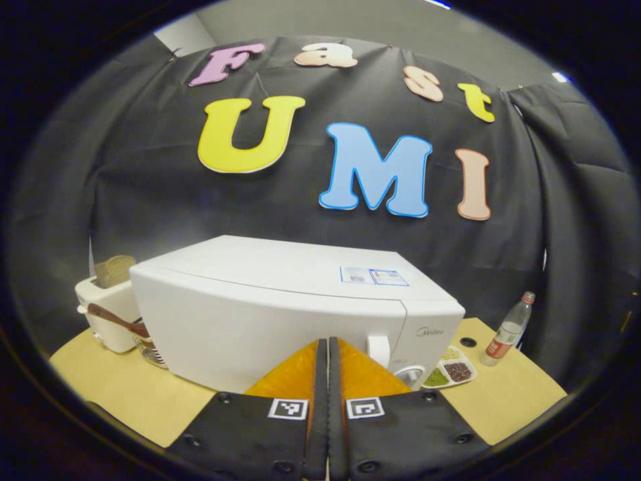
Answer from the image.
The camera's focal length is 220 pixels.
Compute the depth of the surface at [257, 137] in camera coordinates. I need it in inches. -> Maybe 23.5 inches.
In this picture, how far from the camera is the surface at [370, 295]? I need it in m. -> I'd say 0.212 meters.
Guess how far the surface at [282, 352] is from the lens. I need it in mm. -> 197 millimeters from the camera.
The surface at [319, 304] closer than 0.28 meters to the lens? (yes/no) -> yes
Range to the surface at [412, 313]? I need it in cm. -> The depth is 18.2 centimeters.
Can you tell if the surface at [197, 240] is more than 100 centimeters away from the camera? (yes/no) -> no
